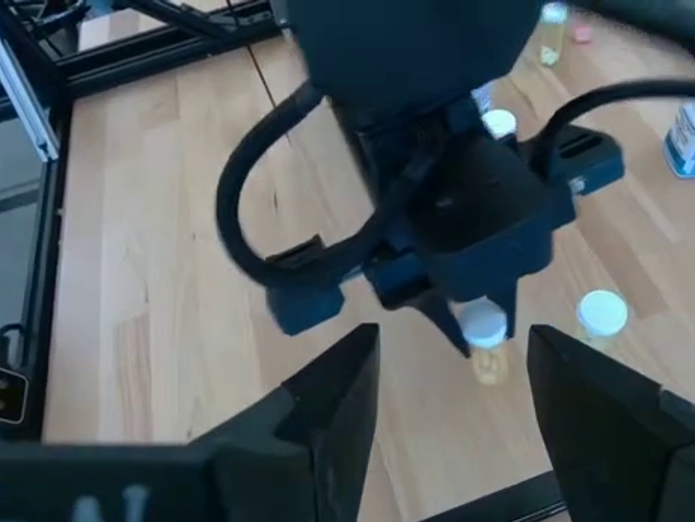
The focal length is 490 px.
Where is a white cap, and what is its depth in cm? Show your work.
Pixel: (602, 308)
Endpoints: (578, 313), (627, 313)
Size in the image = 627 - 578 = 49 px
Real size ≈ 2.8 cm
Depth = focal length × real size / size in the image = 490 × 2.8 / 49 = 28.0 cm
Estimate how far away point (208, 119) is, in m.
0.585
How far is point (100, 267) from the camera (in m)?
0.486
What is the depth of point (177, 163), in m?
0.552
